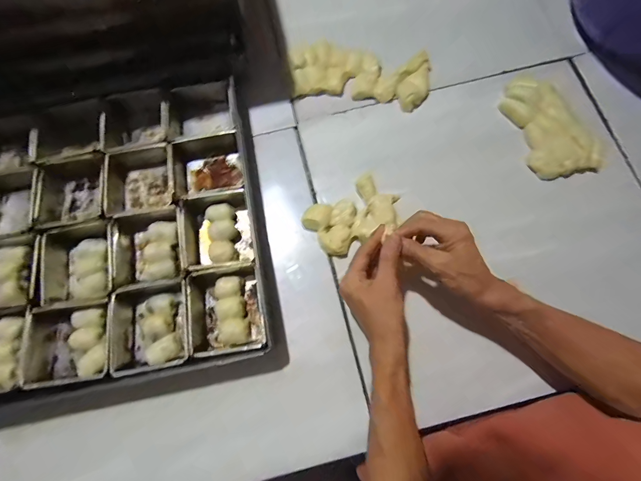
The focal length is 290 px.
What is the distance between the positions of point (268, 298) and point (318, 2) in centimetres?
59.4

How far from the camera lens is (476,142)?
53.2cm

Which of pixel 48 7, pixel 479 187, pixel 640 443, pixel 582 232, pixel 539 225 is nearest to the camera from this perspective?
pixel 640 443

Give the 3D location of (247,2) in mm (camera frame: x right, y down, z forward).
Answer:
(-105, -344, 420)

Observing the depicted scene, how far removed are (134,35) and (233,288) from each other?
0.400 meters

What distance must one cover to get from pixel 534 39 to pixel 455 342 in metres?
0.594

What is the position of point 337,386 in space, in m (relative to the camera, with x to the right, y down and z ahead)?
(0.024, 0.211, 0.420)

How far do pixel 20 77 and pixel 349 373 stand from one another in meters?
0.635

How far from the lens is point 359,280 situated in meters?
0.333

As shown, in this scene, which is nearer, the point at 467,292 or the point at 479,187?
the point at 467,292

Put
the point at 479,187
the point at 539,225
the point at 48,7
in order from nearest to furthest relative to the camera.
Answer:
the point at 48,7 → the point at 539,225 → the point at 479,187

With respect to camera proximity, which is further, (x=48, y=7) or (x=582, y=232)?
(x=582, y=232)

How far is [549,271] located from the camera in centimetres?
52.8

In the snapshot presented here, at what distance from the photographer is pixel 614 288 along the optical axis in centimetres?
46.4

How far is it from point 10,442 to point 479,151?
82.4cm

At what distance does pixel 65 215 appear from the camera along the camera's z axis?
462 millimetres

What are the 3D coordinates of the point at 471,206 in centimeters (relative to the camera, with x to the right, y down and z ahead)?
(30.9, -6.8, 59.6)

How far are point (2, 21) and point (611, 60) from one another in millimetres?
943

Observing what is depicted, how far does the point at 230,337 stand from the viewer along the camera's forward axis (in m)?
0.391

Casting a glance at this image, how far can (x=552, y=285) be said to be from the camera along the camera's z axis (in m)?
0.535

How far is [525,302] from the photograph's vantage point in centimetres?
32.4

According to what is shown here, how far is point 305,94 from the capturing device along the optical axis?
0.513 metres

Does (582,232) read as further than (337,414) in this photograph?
Yes
